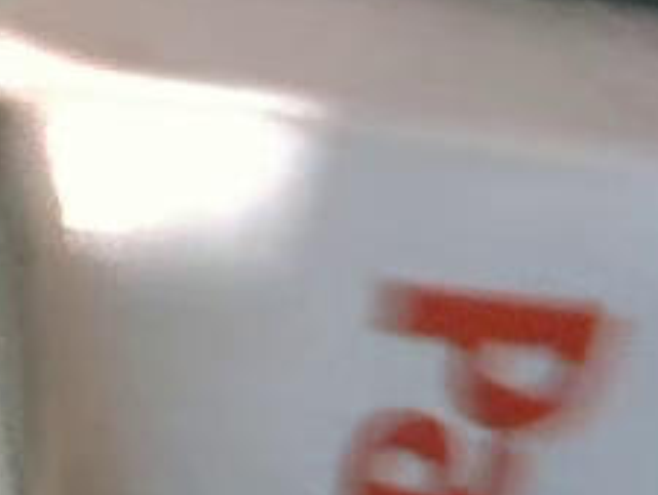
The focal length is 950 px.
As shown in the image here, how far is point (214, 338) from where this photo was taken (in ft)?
0.177

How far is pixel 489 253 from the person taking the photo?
5.2 cm

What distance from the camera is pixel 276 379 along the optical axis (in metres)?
0.054

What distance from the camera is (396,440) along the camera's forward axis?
0.182 feet

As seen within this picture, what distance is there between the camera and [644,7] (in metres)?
0.064

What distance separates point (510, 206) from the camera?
5.2 cm

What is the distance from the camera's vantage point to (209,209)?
0.170 feet

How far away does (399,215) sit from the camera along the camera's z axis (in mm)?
52
